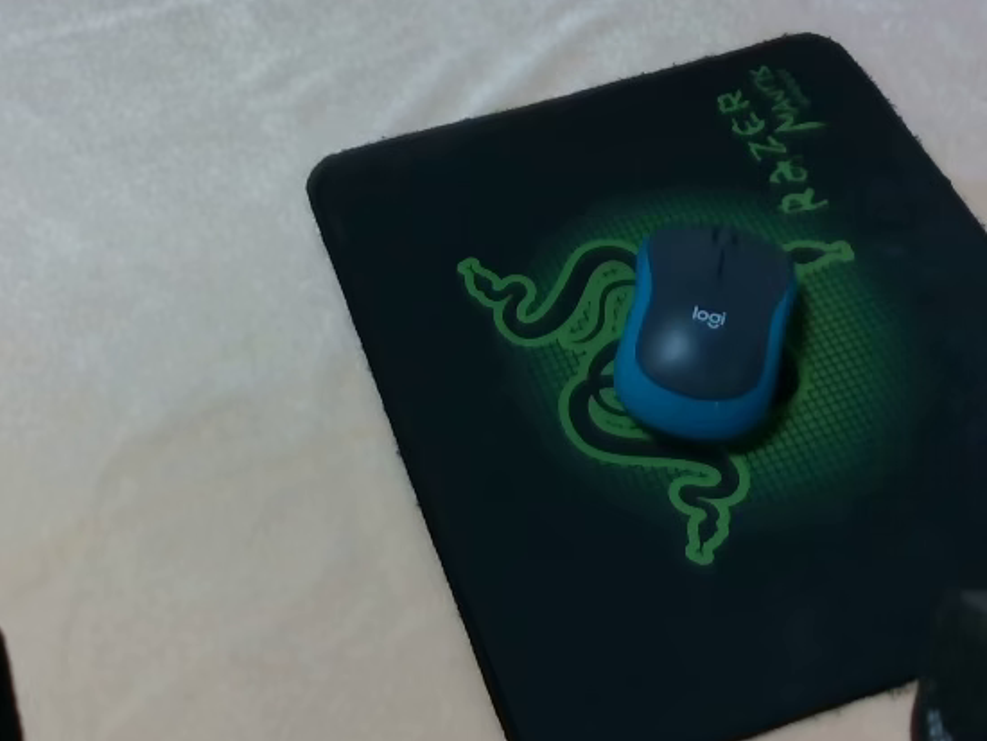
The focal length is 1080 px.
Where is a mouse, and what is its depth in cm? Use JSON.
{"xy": [713, 298], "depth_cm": 37.5}
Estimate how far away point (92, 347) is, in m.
0.418
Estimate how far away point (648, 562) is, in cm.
36.4
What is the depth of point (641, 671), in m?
0.346
